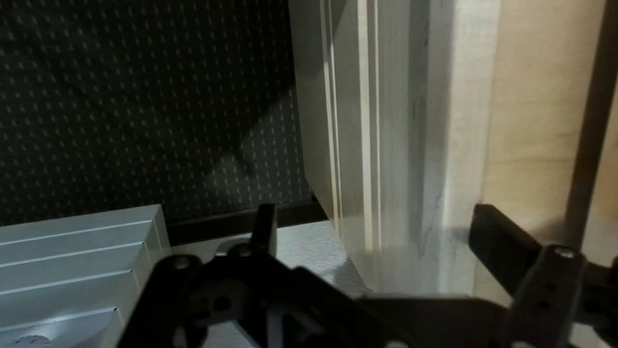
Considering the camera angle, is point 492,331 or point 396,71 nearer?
point 492,331

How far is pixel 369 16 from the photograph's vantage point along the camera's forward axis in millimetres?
293

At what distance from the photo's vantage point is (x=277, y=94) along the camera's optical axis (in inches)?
32.00

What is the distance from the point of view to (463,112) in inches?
5.98

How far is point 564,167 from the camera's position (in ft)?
0.538

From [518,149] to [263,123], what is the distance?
70.5cm

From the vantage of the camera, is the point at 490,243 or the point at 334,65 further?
the point at 334,65

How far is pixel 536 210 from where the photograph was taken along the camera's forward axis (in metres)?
0.171

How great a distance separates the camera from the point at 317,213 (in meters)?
0.853

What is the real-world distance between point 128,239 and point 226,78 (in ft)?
1.326

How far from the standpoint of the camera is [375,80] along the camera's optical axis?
293 mm

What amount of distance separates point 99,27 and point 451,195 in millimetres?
784

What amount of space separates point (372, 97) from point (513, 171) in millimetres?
160

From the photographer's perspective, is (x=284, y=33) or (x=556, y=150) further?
(x=284, y=33)

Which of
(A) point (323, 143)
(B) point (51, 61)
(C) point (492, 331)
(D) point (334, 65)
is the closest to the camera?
(C) point (492, 331)

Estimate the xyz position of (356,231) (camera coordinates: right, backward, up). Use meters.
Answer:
(0.056, -0.419, -0.066)

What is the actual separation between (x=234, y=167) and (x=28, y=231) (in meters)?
0.407

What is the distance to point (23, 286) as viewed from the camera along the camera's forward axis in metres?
0.453

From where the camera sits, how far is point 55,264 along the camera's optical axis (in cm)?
49.4

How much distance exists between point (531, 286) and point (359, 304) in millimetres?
46

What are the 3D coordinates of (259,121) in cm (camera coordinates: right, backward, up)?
(-11.5, -82.7, 12.6)

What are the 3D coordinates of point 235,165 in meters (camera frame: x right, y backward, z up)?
(-0.176, -0.852, 0.025)

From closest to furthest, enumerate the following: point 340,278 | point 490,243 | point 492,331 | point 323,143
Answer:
point 492,331 → point 490,243 → point 323,143 → point 340,278
